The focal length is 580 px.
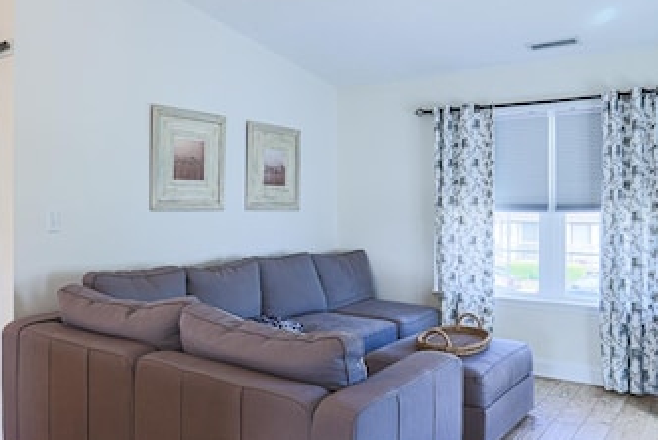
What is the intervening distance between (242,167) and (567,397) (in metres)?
2.88

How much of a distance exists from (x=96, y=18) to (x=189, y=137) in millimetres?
1021

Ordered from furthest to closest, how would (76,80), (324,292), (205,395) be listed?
(324,292) → (76,80) → (205,395)

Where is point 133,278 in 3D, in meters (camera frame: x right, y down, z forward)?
(-1.12, 0.33, 3.26)

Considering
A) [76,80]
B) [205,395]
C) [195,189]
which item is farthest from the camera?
[195,189]

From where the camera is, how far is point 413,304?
5.31 metres

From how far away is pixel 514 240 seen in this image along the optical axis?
16.3 ft

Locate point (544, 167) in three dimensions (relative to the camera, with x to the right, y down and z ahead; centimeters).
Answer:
(167, -43, 477)

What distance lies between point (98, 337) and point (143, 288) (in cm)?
74

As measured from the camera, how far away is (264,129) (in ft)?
15.6

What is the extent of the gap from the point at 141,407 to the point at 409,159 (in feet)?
11.9

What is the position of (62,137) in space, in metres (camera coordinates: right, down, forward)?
(-1.52, -0.47, 3.15)

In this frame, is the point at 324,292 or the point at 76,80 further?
the point at 324,292

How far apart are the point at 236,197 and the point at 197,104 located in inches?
32.4

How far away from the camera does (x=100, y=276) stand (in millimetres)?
3121

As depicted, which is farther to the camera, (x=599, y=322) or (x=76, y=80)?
(x=599, y=322)

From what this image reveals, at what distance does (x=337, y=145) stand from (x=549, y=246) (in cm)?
214

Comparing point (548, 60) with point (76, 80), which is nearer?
point (76, 80)

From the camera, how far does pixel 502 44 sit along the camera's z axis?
437cm

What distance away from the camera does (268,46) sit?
4711 millimetres

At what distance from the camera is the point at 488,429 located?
328cm

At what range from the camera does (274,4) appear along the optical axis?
3.97 metres

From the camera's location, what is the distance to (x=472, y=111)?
4.89 m
